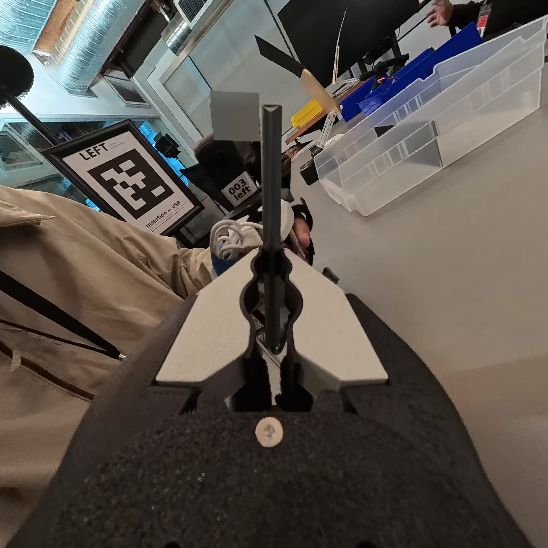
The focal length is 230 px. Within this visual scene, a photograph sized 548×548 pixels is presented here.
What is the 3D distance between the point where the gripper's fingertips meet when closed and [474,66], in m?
0.517

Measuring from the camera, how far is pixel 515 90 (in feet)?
1.010

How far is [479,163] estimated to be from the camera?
1.036 ft

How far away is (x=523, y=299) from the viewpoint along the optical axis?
0.169 m

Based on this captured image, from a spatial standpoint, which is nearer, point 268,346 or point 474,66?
point 268,346

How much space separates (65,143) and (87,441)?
2.492 ft

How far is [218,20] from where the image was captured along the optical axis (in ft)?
12.707

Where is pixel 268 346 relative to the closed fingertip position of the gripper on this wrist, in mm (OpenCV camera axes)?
(-3, 64, 3)

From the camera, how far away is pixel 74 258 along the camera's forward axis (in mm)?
327

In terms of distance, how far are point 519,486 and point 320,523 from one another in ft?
0.491

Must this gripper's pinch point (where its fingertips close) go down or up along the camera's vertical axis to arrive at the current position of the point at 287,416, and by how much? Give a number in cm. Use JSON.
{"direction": "down", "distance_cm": 4.8}

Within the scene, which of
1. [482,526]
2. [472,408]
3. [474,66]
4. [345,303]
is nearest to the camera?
[482,526]

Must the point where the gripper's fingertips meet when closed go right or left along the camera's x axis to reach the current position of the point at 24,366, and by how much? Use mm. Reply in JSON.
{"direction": "left", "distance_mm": 266}

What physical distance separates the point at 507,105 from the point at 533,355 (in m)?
0.368

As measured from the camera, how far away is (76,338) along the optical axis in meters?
0.289

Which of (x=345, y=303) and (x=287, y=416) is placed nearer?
(x=287, y=416)

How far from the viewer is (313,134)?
11.186 ft

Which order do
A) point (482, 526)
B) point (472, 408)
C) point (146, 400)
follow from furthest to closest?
1. point (472, 408)
2. point (146, 400)
3. point (482, 526)

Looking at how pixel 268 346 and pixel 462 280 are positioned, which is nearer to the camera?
pixel 268 346

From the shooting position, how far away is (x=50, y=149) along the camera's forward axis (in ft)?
1.733

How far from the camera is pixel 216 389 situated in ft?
0.214

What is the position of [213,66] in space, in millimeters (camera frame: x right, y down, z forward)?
(-1099, -3787, 4205)

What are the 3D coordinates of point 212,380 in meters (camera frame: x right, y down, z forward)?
(-0.017, 0.030, 0.064)

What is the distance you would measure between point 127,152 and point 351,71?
4.111 meters

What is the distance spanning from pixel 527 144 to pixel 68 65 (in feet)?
13.634

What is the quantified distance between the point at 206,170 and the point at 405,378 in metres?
0.270

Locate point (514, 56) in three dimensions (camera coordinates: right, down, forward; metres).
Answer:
(0.300, -0.271, 0.286)
